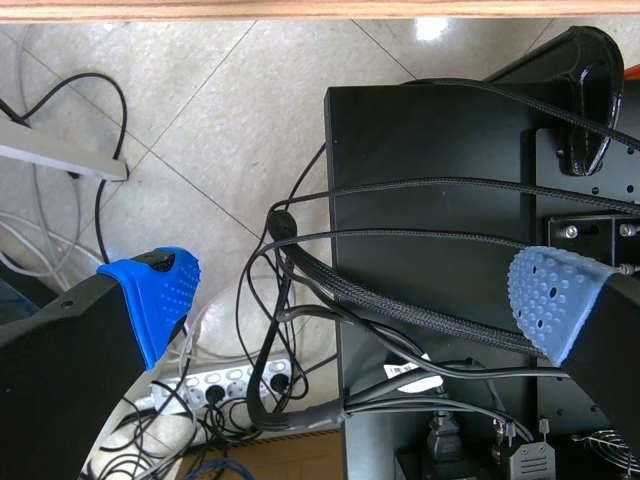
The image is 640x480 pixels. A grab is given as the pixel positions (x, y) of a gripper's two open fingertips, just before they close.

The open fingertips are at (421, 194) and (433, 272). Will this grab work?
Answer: Yes

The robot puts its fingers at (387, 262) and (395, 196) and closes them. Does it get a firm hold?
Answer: Yes

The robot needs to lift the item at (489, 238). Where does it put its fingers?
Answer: [[402, 250], [403, 210]]

